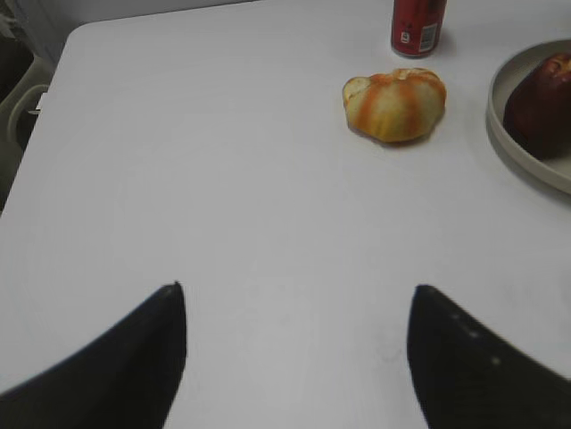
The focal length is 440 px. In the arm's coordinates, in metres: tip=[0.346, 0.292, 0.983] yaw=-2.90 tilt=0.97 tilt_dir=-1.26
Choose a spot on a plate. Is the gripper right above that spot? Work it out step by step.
Plate: pixel (554, 172)
Going straight down, the gripper lands at: (322, 423)
Error right in the picture ≈ 0.193 m
Error up in the picture ≈ 0.177 m
Picture right, in the arm's axes = (cos(yaw), sin(yaw)) = (cos(-2.90), sin(-2.90)) = (-0.971, -0.239)
Picture up, in the arm's axes = (-sin(yaw), cos(yaw)) = (0.239, -0.971)
Move = error right · picture right + error up · picture up = 0.193 · (-0.971, -0.239) + 0.177 · (0.239, -0.971) = (-0.145, -0.218) m
Goal = tip + move = (0.346, 0.292) + (-0.145, -0.218) = (0.201, 0.074) m
Length of the move = √((-0.145)² + (-0.218)²) = 0.262 m
Lined up (within 0.02 m)? 0.262 ≥ 0.02, so no
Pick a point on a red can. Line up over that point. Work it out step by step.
Red can: pixel (417, 18)
Going straight down, the gripper lands at: (322, 423)
Error right in the picture ≈ 0.116 m
Error up in the picture ≈ 0.378 m
Picture right, in the arm's axes = (cos(yaw), sin(yaw)) = (cos(-2.90), sin(-2.90)) = (-0.971, -0.239)
Picture up, in the arm's axes = (-sin(yaw), cos(yaw)) = (0.239, -0.971)
Move = error right · picture right + error up · picture up = 0.116 · (-0.971, -0.239) + 0.378 · (0.239, -0.971) = (-0.022, -0.395) m
Goal = tip + move = (0.346, 0.292) + (-0.022, -0.395) = (0.324, -0.103) m
Length of the move = √((-0.022)² + (-0.395)²) = 0.396 m
Lined up before moving (within 0.02 m)? 0.396 ≥ 0.02, so no
